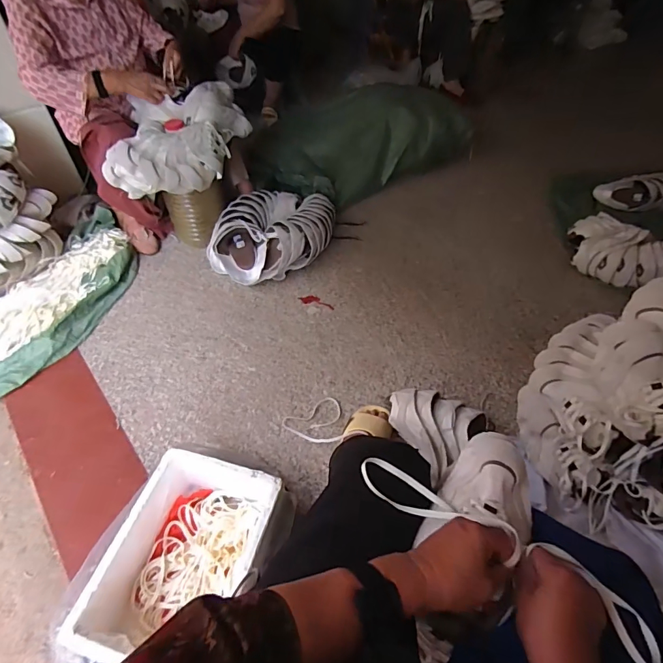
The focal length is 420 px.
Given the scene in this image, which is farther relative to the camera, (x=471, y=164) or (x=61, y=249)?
(x=471, y=164)

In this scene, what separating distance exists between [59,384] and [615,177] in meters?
2.15

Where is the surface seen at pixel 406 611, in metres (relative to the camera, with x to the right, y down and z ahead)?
(0.062, 0.234, 0.352)

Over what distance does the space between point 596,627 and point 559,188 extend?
1767 mm

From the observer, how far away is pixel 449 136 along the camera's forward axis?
5.827ft

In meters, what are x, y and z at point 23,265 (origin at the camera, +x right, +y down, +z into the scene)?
(-0.987, -0.210, 1.350)

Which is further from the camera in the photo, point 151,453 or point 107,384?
point 107,384

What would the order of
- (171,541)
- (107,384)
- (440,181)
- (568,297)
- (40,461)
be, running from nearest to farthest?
(171,541)
(40,461)
(107,384)
(568,297)
(440,181)

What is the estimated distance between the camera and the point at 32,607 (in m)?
0.82

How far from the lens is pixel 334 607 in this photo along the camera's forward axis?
1.095ft

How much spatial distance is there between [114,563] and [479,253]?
1366mm

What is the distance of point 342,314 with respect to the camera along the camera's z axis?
1.31 metres

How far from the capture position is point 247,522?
84.3 centimetres

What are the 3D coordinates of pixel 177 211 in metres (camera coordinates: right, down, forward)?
(-0.536, -0.420, 1.467)

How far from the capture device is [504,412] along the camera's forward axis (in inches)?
42.38

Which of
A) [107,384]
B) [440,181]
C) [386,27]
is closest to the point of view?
[107,384]

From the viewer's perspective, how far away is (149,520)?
803 mm

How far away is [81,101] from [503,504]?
56.65 inches

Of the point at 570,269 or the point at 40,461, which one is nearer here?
the point at 40,461

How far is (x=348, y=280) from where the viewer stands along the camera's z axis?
4.636 feet

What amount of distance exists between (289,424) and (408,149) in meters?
1.29

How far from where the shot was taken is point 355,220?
1.66m

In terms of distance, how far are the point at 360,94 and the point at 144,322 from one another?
47.63 inches
